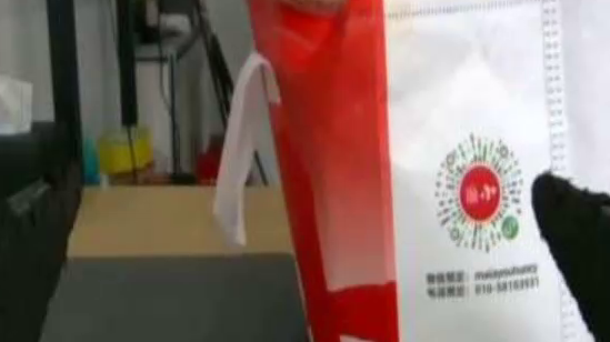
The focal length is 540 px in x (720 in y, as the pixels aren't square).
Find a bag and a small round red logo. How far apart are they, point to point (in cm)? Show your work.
Bag: pixel (591, 52), depth ≈ 27.7 cm
Small round red logo: pixel (480, 185), depth ≈ 28.4 cm
Offset across the image ≈ 7.6 cm
Depth offset = 28.4 - 27.7 = 0.7 cm
Distance = sqrt(offset across the image^2 + depth offset^2) = sqrt(7.6^2 + 0.7^2) = 7.6 cm
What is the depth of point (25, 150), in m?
0.764
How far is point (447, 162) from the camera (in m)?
0.284
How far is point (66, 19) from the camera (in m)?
1.012
